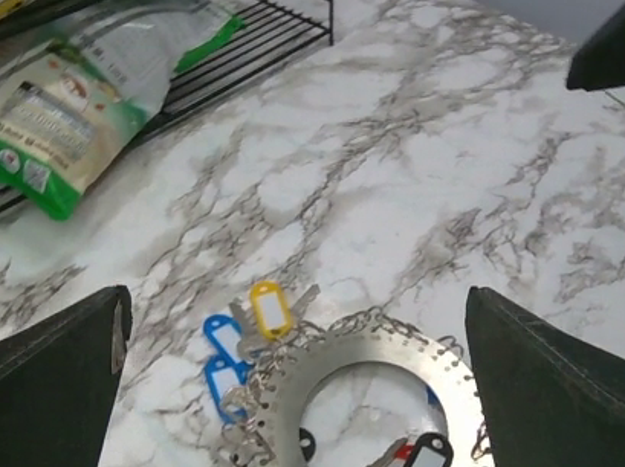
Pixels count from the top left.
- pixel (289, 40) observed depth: 63.2 centimetres
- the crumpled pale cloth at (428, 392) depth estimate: not found
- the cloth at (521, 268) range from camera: not visible
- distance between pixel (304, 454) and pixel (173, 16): 36.7 centimetres
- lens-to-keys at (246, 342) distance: 39.5 centimetres
